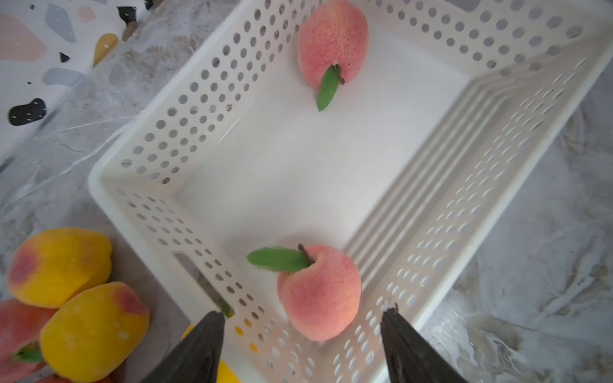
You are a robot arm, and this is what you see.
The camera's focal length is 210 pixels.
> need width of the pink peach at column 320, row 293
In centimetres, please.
6 centimetres
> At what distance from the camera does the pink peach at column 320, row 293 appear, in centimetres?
15 centimetres
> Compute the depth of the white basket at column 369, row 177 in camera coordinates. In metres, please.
0.22 metres
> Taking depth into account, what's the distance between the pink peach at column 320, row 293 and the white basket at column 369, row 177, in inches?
5 inches
